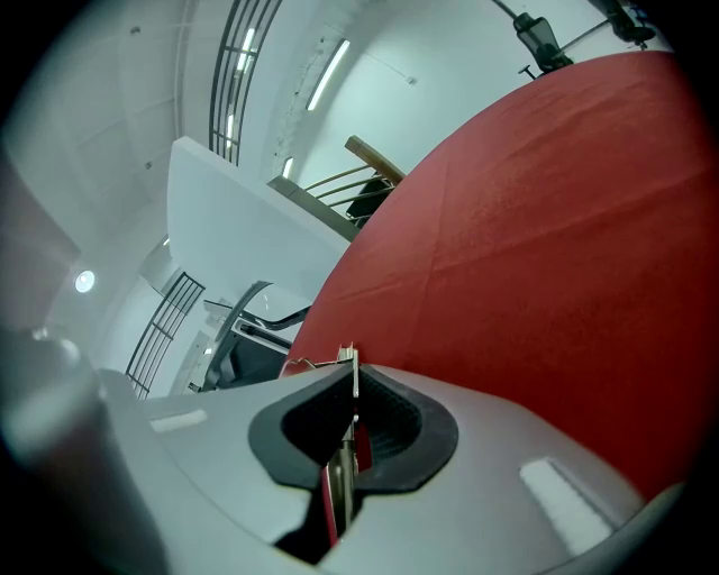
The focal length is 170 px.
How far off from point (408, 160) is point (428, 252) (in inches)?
134.99

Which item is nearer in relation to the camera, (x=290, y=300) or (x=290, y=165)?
(x=290, y=300)

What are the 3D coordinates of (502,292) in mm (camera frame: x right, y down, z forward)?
(81, 6, 80)

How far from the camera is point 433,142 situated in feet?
7.51

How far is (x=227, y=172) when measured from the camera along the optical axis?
27.19 inches

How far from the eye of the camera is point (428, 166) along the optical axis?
350 mm

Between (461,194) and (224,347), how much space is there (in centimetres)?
99.2

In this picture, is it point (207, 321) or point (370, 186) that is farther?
point (207, 321)

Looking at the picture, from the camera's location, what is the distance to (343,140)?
265.3 cm

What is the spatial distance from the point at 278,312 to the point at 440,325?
89.7 cm

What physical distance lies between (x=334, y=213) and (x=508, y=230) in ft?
3.32

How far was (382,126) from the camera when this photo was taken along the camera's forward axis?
90.67 inches

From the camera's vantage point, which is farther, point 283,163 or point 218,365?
point 283,163

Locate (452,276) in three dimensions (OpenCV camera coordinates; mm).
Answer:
(70, -4, 121)

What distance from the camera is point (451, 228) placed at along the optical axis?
0.505 ft

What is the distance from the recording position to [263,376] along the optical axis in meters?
0.69

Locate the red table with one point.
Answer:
[539,246]

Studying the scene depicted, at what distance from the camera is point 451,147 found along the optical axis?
291 millimetres
